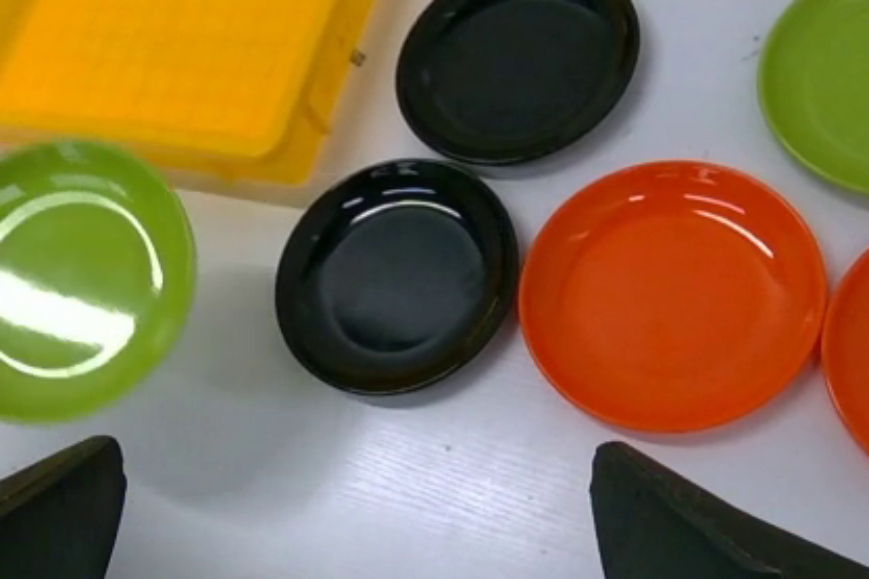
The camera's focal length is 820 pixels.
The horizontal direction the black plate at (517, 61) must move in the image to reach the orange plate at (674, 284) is right.
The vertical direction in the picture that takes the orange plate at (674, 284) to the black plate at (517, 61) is up.
